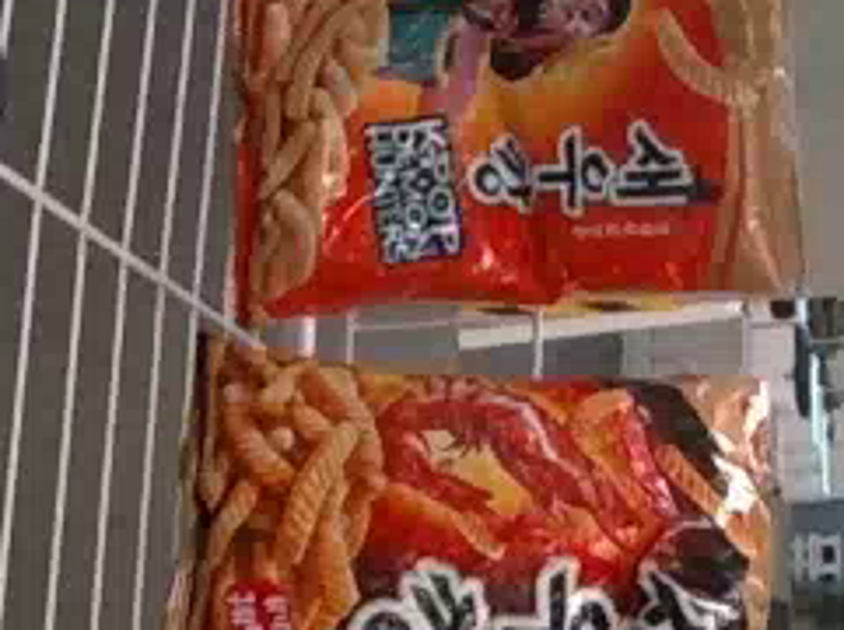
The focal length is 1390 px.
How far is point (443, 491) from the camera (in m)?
0.445
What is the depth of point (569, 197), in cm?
49.0
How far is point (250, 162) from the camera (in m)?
0.494
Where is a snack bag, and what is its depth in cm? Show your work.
Position in the image: (502, 113)
Endpoints: (239, 80), (781, 55)
Span in pixels = sqrt((781 - 239)^2 + (80 - 55)^2) = 543 px
Actual span: about 19.1 cm
Depth = focal length * actual span / span in pixels = 1390 * 19.1 / 543 = 48.9 cm
